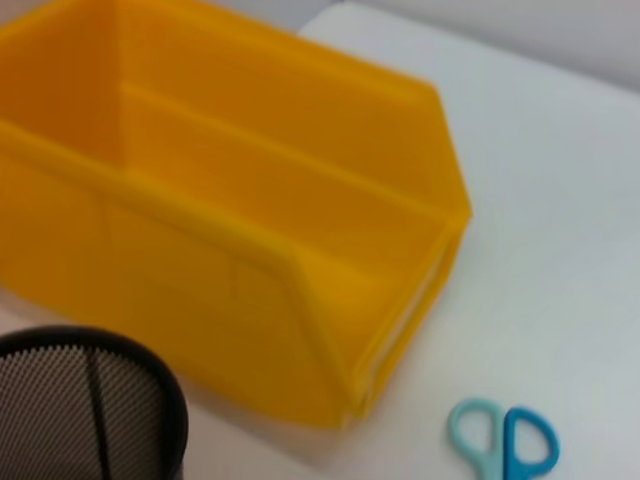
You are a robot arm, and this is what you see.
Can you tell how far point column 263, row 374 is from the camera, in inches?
13.4 inches.
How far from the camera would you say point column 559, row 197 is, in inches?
20.6 inches.
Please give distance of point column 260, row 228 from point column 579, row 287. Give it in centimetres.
19.0 centimetres.
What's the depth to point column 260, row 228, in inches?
18.1 inches.
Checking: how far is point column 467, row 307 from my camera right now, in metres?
0.437 metres.
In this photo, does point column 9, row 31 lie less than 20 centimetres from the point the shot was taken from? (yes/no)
No.
